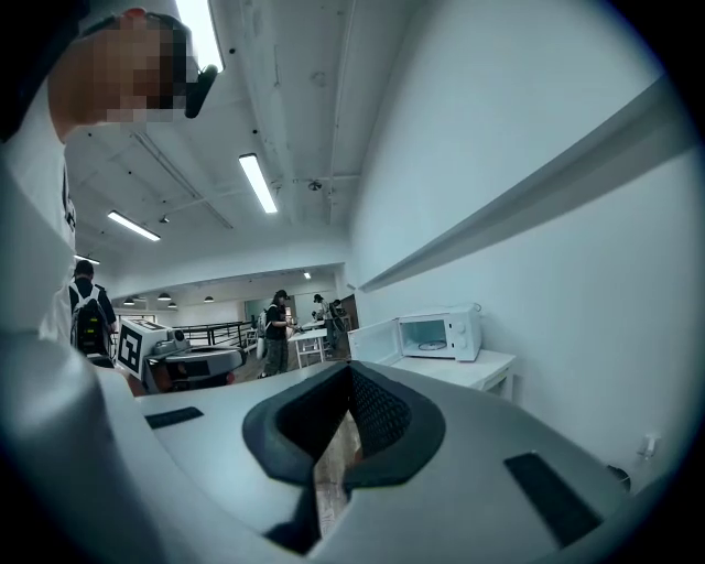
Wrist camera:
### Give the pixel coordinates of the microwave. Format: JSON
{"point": [434, 334]}

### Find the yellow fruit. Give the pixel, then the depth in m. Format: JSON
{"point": null, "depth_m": null}

